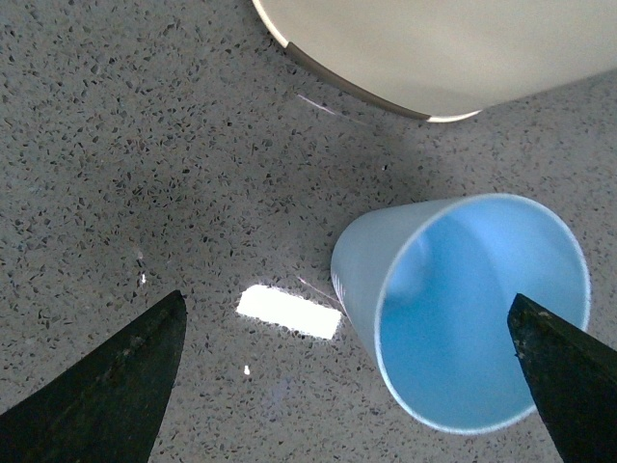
Operator: How should I move, left or right, to get my gripper in line with the blue cup located at (x=429, y=275)?
Robot: Right
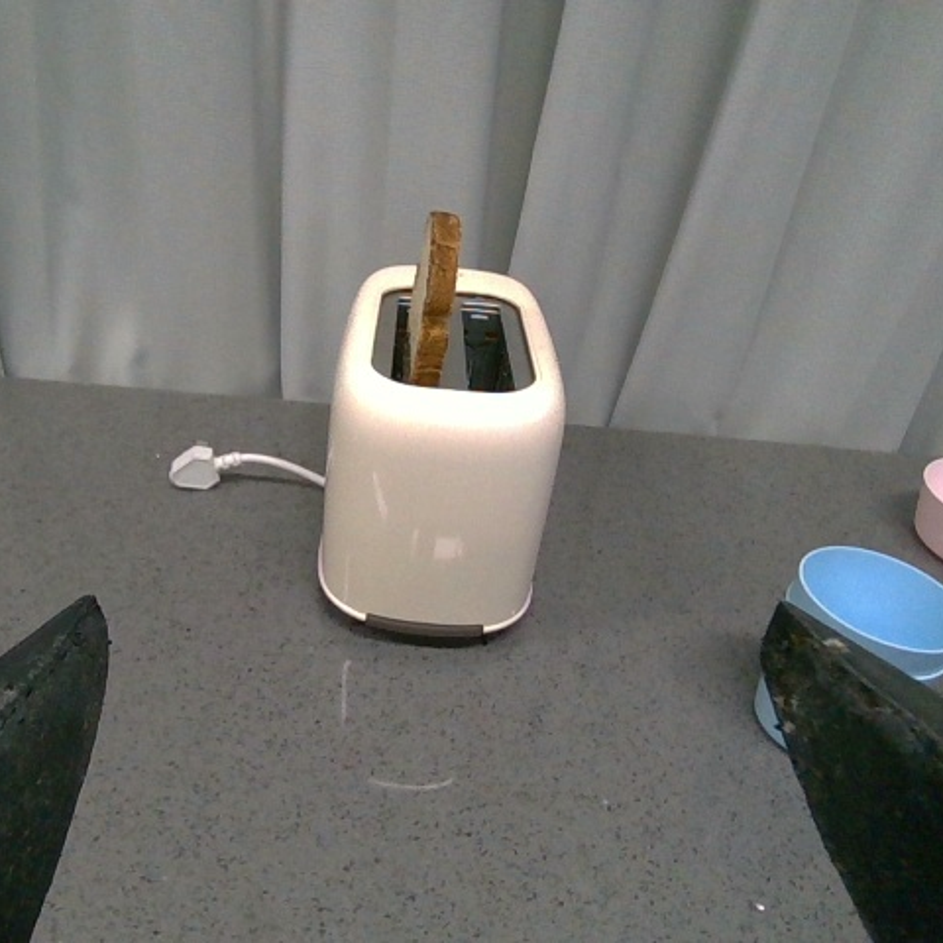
Operator: How should I move, left or right, to get my gripper in line with the cup located at (x=865, y=594)?
Robot: Right
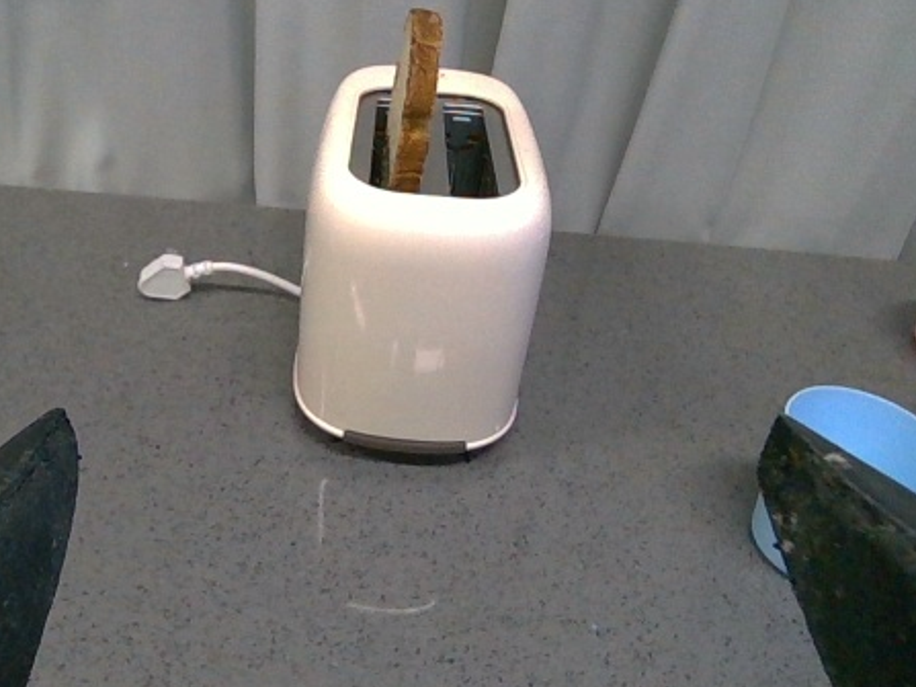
Operator: How should I move, left or right, to get my gripper in line with the cup located at (x=863, y=423)?
Robot: Right
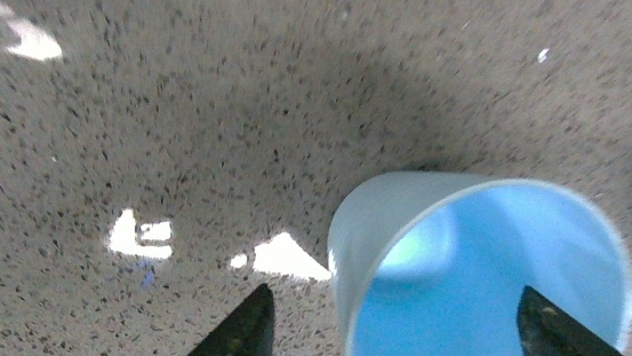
Operator: How should I move, left or right, to get my gripper in line with the blue cup located at (x=437, y=252)?
Robot: Right
